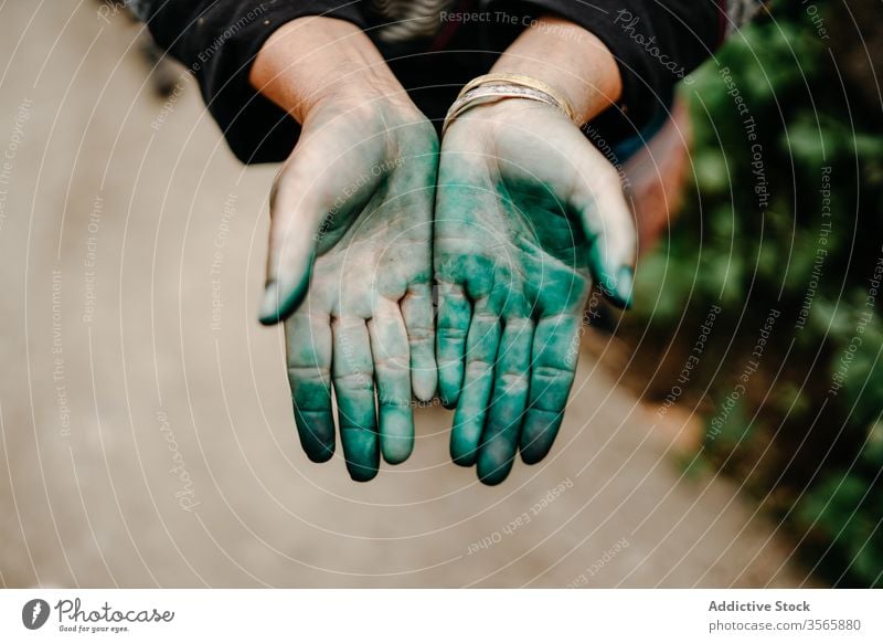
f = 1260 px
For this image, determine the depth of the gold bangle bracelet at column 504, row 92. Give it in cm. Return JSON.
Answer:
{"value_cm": 60.4}
